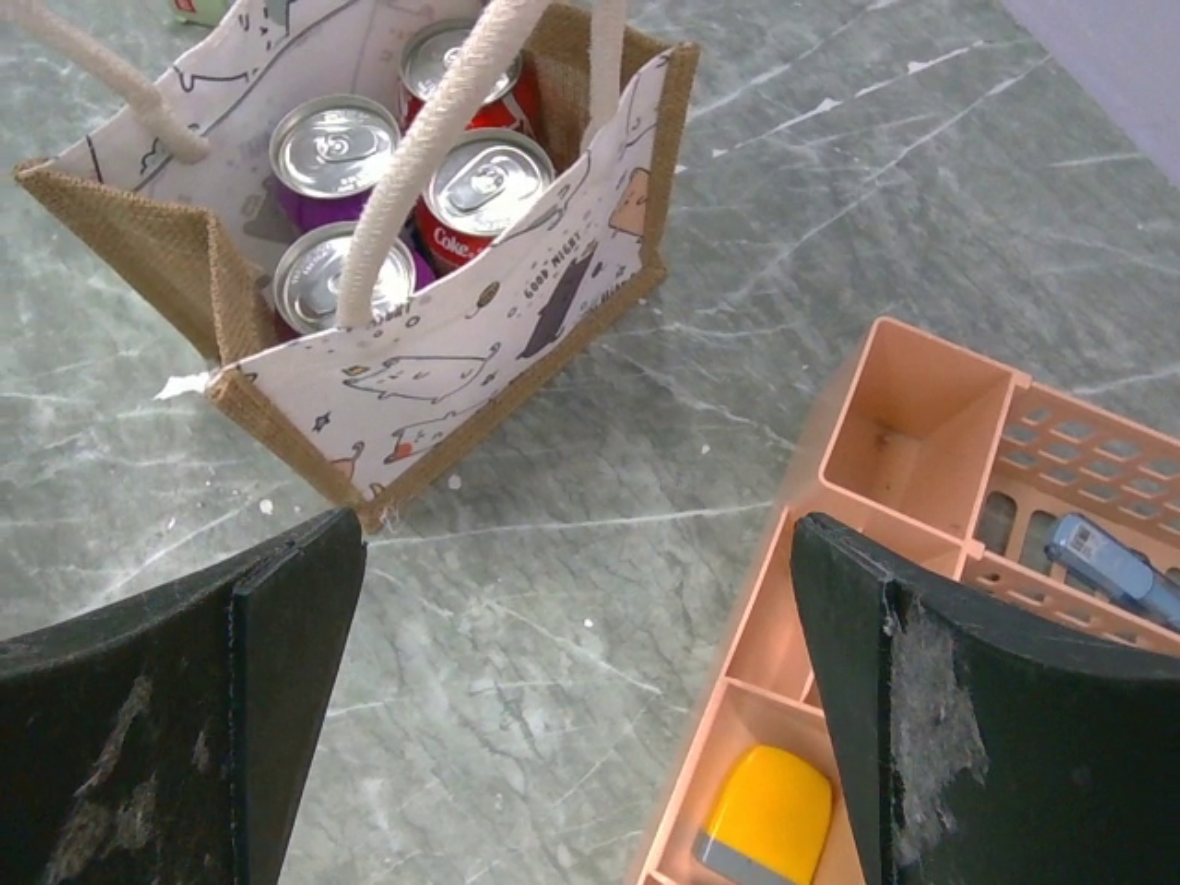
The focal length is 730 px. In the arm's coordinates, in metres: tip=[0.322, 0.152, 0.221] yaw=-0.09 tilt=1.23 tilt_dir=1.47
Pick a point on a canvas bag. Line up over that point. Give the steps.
Canvas bag: at (371, 406)
Spot straight below the gripper: (582, 624)
Error right in the image ≈ -0.083 m
Error up in the image ≈ 0.072 m
Image right, in the arm's axes = (cos(yaw), sin(yaw)) = (cos(-0.09), sin(-0.09)) = (0.996, -0.090)
Image up, in the arm's axes = (-sin(yaw), cos(yaw)) = (0.090, 0.996)
Move = error right × image right + error up × image up = -0.083 × (0.996, -0.090) + 0.072 × (0.090, 0.996) = (-0.076, 0.079) m
Goal = tip + move = (0.322, 0.152) + (-0.076, 0.079) = (0.246, 0.231) m
Distance to move = √((-0.076)² + 0.079²) = 0.110 m
Lined up before moving (within 0.02 m)? 0.110 ≥ 0.02, so no
